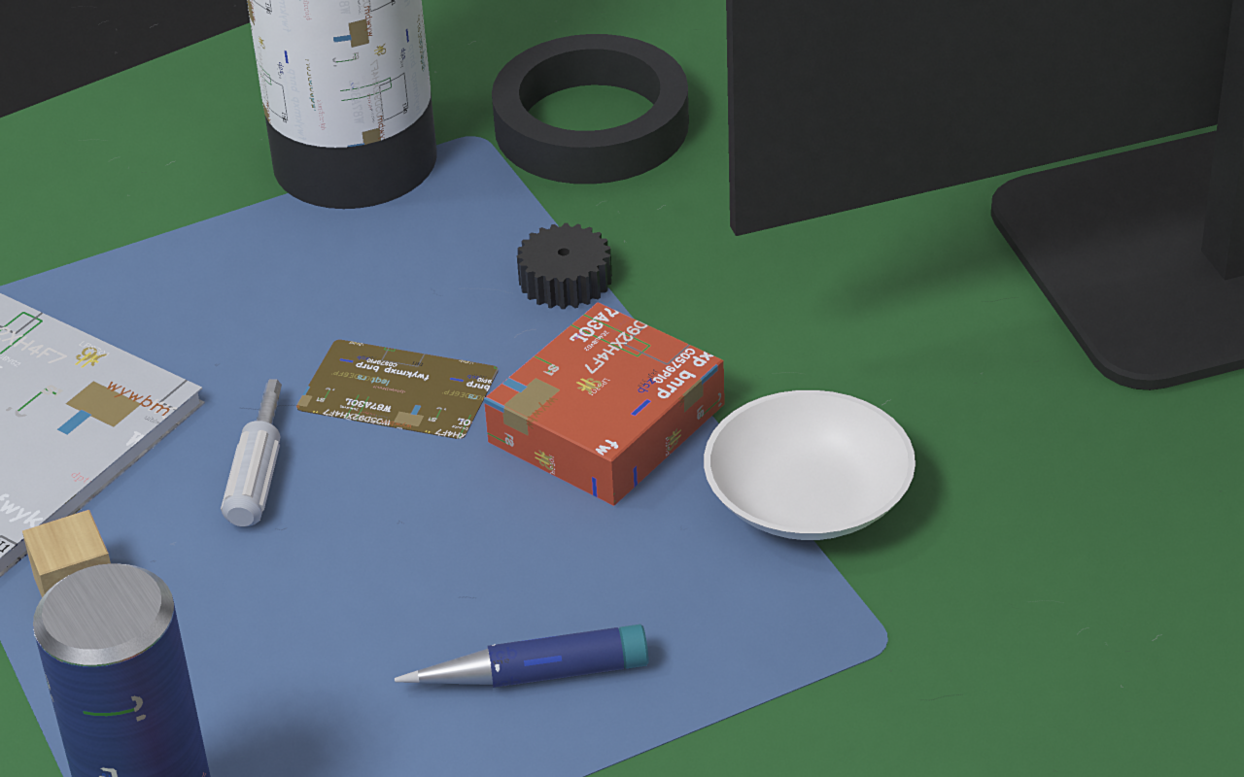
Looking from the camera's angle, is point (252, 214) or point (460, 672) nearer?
point (460, 672)

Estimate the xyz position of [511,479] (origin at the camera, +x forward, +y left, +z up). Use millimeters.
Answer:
(1275, 51, -42)

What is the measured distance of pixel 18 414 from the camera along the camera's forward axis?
4.288 ft

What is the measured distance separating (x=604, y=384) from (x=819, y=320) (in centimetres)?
13.3

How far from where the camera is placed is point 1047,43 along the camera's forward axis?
125.3cm

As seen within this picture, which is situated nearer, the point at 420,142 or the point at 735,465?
the point at 735,465

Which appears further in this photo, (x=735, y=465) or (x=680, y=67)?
(x=680, y=67)

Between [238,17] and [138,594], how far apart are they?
2.183 metres

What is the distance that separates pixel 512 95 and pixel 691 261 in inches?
5.95

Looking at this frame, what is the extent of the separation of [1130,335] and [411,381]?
348mm

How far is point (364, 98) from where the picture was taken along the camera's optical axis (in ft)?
4.567

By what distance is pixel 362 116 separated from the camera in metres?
1.398

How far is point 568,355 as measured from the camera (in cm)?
129.4

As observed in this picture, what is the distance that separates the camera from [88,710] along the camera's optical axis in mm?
1035

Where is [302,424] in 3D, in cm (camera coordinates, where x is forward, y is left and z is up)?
(130.9, 15.2, -1.7)

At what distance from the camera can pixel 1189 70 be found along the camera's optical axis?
129.0 cm

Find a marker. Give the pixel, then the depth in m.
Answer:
(541, 658), 1.167 m

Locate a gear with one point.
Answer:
[564,265]

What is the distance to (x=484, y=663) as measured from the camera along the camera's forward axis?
1.166m
